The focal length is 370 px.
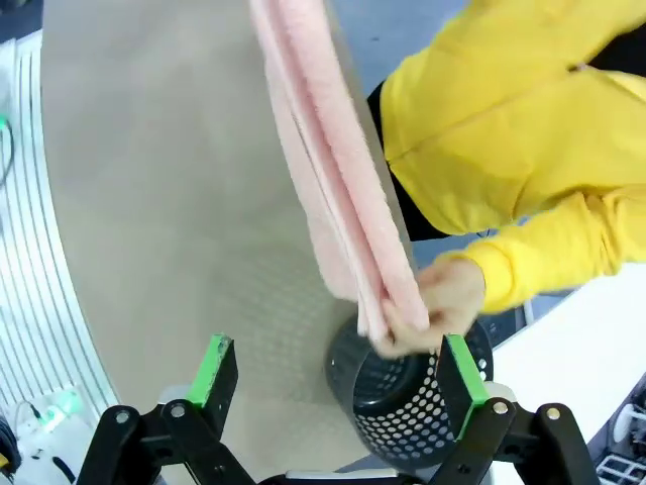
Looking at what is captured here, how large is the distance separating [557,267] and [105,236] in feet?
2.166

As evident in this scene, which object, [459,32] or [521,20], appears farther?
[459,32]

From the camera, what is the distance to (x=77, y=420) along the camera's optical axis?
58.4cm

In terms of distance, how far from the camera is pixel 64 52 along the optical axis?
0.492 meters

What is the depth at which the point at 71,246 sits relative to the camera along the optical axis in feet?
1.660

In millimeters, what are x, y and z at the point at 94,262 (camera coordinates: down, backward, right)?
(21, -519, -377)

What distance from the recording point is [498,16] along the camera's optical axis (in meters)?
0.384

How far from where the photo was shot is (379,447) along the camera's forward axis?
1.615ft

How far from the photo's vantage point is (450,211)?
66.8 cm

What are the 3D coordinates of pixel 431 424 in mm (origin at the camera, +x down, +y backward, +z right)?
(294, -549, 180)

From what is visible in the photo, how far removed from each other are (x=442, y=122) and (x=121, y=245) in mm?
555

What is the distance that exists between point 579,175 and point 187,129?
1.989 feet

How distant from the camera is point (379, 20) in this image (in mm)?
1675

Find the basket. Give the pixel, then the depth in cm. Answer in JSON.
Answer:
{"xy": [404, 409], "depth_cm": 62.0}

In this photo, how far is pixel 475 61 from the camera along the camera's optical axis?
0.438 m

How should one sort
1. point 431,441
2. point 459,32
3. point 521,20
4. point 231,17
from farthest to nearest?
point 231,17 → point 431,441 → point 459,32 → point 521,20

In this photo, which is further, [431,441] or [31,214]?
[31,214]

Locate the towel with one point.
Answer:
(328,172)

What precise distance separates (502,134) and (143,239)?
0.569 metres
